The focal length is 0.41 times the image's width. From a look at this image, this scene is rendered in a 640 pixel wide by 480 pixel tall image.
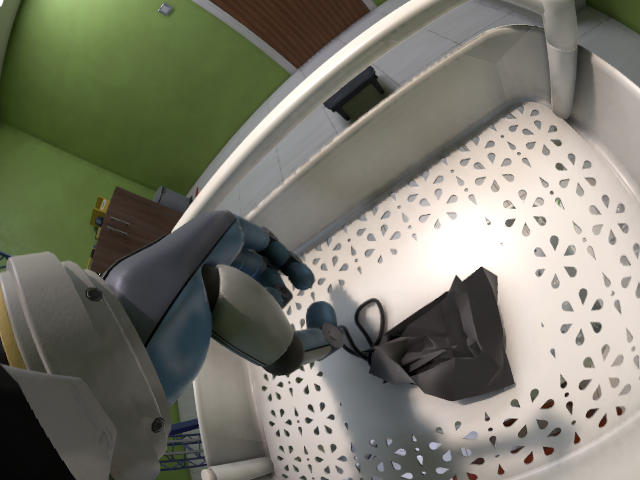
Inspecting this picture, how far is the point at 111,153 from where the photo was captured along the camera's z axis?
6.216 feet

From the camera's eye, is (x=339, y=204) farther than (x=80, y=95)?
No

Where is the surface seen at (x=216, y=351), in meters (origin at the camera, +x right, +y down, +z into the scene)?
(-0.100, 0.108, 0.223)

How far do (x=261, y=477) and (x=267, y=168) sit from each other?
5.191 feet

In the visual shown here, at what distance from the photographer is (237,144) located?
207.5cm

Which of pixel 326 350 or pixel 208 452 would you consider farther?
pixel 208 452

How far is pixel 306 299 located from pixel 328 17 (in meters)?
2.18

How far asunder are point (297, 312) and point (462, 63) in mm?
228

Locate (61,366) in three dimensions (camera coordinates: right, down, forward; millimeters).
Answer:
(-40, 20, 22)

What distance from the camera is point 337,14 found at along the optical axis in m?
1.48

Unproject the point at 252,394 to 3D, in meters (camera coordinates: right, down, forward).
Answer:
(-0.067, 0.152, 0.220)

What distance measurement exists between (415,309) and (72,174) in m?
2.94

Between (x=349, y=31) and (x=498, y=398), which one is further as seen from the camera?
(x=349, y=31)

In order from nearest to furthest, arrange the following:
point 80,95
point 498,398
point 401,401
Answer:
point 498,398
point 401,401
point 80,95

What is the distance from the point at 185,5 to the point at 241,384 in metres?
2.22

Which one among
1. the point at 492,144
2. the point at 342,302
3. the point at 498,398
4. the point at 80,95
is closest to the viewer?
the point at 498,398

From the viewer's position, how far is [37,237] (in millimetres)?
1181

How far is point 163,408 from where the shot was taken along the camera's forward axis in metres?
0.04

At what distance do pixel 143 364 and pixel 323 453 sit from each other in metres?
0.18

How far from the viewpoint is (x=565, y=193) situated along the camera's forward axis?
0.11 metres

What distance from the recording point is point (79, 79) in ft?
3.93

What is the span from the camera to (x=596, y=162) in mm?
92

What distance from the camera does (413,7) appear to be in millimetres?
102
